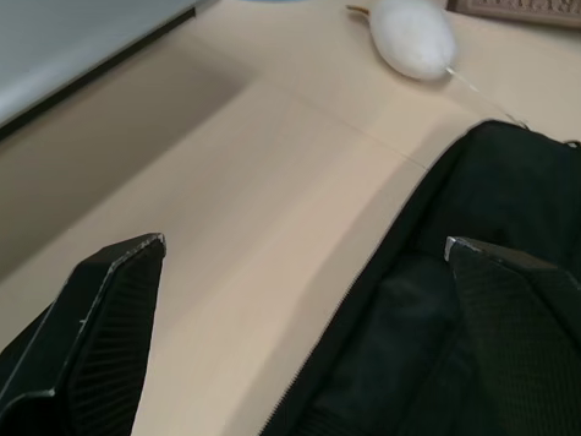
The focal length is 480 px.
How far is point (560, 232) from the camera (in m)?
0.26
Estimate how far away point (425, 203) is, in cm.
27.2
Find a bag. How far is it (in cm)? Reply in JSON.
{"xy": [384, 418], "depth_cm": 20.5}
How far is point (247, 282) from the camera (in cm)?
25.8
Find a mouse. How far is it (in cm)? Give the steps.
Location: (412, 32)
Opposite edges: (379, 53), (440, 10)
Size in pixels = sqrt((440 - 379)^2 + (53 - 10)^2) = 75 px
Real size: about 6.1 cm
Distance = focal length * real size / size in pixels = 480 * 6.1 / 75 = 39.0 cm
